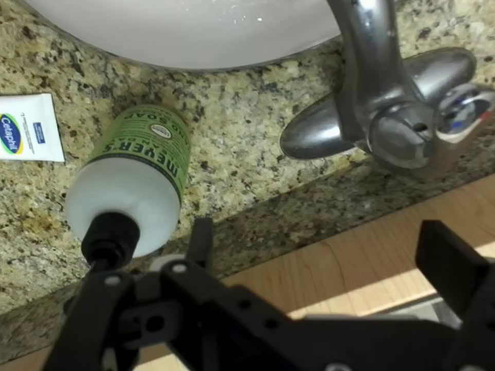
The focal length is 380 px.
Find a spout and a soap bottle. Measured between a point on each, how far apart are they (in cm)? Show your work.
Spout: pixel (367, 47), depth ≈ 21.6 cm
Soap bottle: pixel (136, 165), depth ≈ 20.8 cm
Gap across the image ≈ 14.6 cm
Depth gap = 21.6 - 20.8 = 0.8 cm
Distance = sqrt(gap across the image^2 + depth gap^2) = sqrt(14.6^2 + 0.8^2) = 14.6 cm
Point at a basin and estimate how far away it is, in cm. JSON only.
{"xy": [205, 36], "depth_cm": 28.4}
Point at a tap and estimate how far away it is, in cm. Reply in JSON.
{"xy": [383, 95], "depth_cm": 23.4}
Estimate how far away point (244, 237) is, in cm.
31.3
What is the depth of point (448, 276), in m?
0.137
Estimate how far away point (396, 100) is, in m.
0.235
